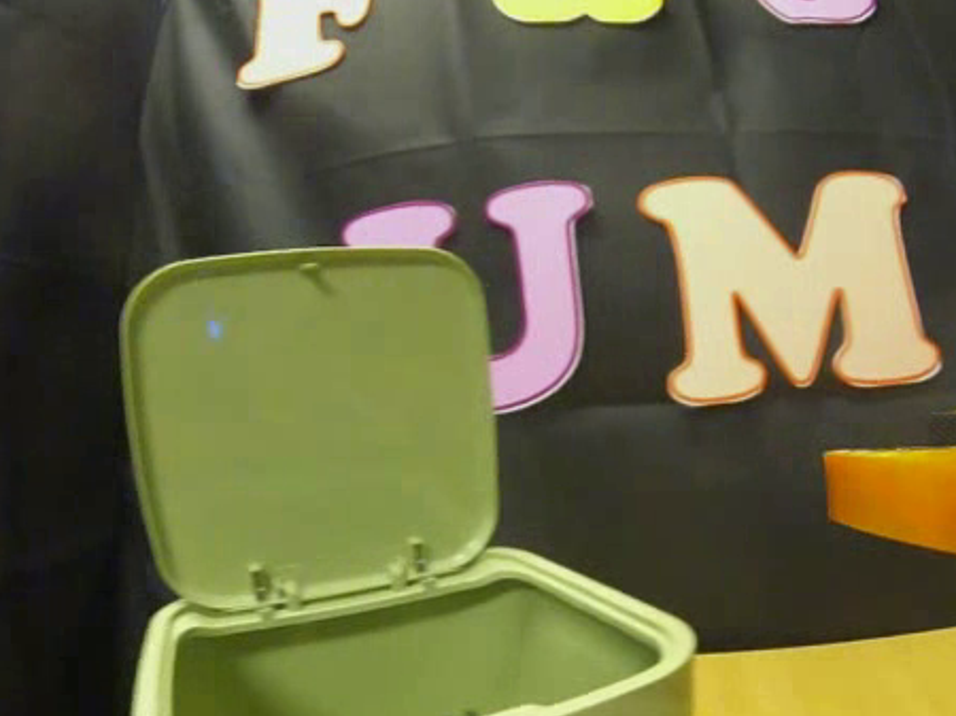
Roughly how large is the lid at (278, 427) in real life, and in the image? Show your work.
True span: about 19.1 cm
Edges: (129, 441), (491, 408)
Span in pixels = sqrt((491 - 129)^2 + (441 - 408)^2) = 364 px
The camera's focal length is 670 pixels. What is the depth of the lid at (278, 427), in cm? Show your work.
Distance from the camera = focal length * true span / span in pixels = 670 * 19.1 / 364 = 35.2 cm
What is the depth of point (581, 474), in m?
0.749
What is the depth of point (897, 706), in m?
0.469
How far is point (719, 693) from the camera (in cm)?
56.9
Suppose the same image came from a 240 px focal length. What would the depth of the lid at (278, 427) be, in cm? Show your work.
Distance from the camera = focal length * true span / span in pixels = 240 * 19.1 / 364 = 12.6 cm
